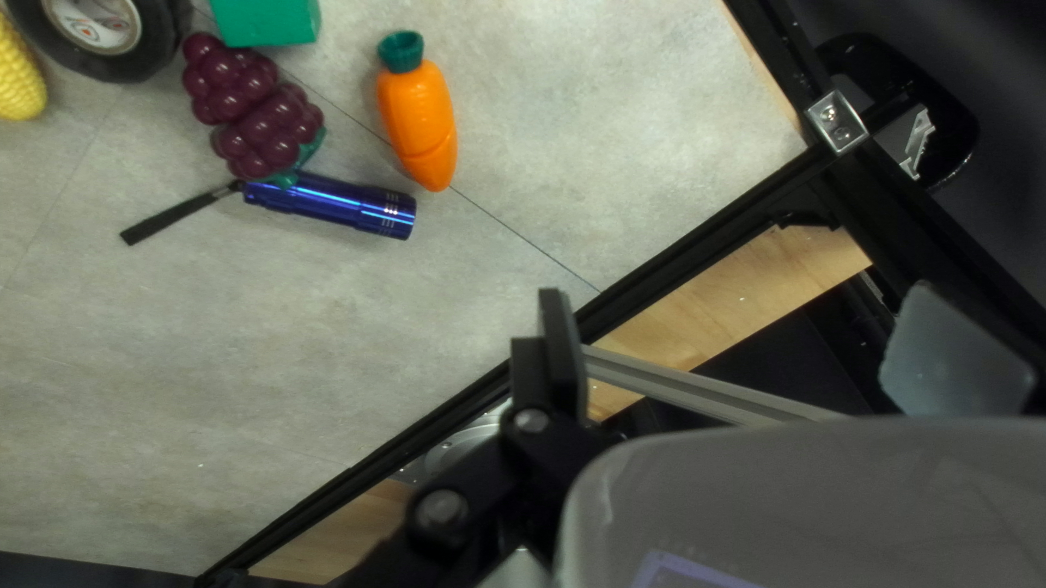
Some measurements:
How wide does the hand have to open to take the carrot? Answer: Side to side, the width of the carrot is about 3.4 cm.
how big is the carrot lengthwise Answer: The length of the carrot is about 7.9 cm.
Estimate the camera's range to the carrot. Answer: The camera's distance to the carrot comes out to 27.3 cm.
